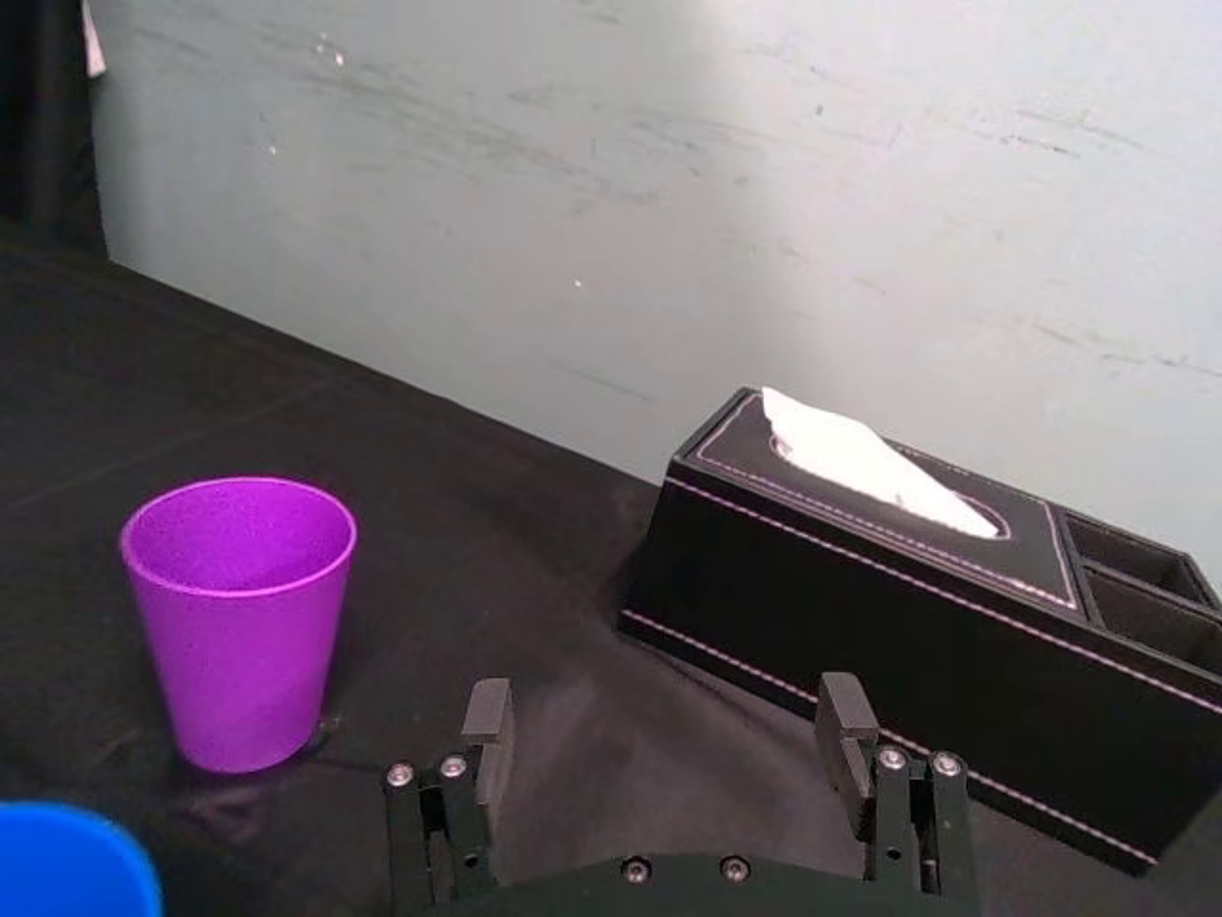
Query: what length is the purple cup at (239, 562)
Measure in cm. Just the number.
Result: 9.4
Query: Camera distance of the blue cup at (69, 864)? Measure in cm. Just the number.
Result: 14.1
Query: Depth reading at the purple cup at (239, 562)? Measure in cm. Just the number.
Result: 26.1
